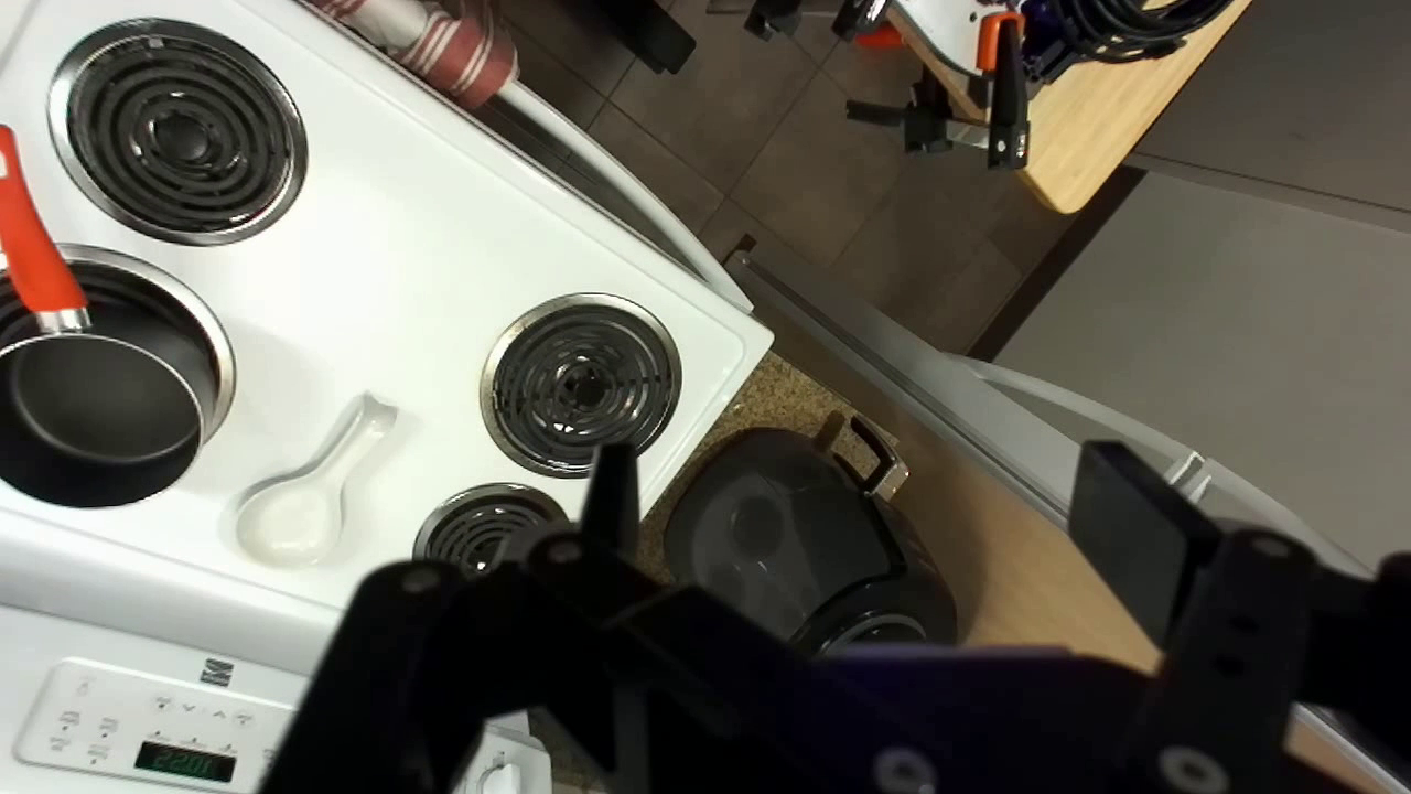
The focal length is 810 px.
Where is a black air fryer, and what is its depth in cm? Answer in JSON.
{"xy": [790, 538], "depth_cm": 99.8}
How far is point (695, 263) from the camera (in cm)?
102.7
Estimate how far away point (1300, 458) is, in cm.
153.0
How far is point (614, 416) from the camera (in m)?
0.992
